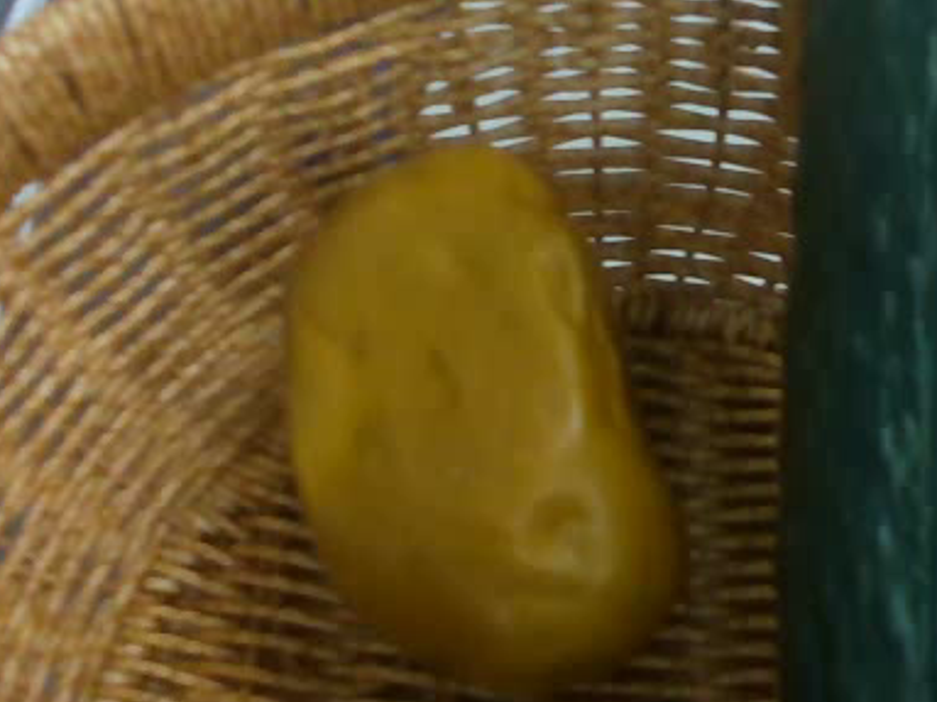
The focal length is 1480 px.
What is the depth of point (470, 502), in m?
0.228
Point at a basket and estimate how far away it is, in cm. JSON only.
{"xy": [45, 456], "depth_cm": 26.3}
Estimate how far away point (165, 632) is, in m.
0.271
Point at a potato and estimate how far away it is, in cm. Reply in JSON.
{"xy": [475, 421], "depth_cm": 23.0}
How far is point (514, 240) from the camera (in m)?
0.240
